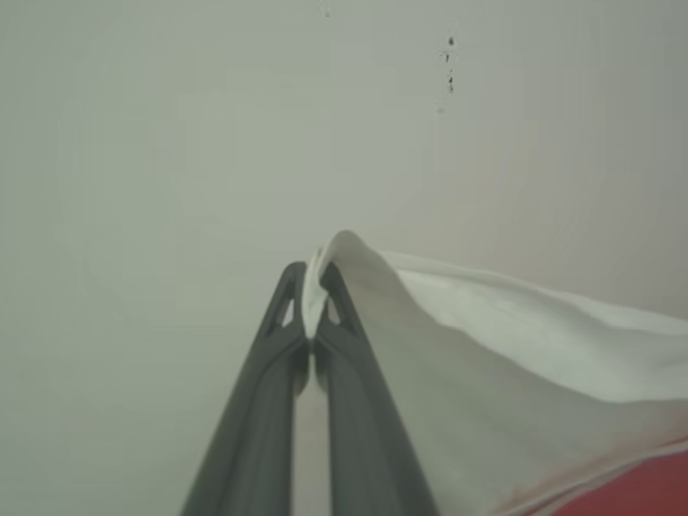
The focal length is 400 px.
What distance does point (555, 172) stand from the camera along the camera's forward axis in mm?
323

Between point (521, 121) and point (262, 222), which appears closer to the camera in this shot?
point (262, 222)

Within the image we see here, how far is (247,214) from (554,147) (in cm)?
26.6

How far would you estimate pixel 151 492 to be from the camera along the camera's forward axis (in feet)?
1.057

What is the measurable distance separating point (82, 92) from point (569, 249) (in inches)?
17.31

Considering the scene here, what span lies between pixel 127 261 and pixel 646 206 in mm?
405

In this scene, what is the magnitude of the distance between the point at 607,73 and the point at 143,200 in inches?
17.45

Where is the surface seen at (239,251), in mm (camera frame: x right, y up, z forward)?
(-79, 5, 298)

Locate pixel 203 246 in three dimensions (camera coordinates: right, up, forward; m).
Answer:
(-0.106, 0.009, 0.297)

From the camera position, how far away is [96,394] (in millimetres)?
305

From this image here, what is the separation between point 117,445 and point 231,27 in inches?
14.88

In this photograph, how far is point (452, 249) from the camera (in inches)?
12.28

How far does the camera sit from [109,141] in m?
0.347

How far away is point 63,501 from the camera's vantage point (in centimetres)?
31.9

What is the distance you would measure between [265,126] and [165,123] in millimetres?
92

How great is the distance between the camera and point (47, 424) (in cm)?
30.7

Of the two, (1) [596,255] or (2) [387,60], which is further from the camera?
(2) [387,60]

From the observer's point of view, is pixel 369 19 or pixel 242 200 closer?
pixel 242 200

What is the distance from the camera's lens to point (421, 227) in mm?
311

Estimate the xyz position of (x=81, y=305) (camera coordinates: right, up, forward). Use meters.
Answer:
(-0.199, -0.036, 0.292)

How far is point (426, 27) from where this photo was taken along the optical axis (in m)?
0.385
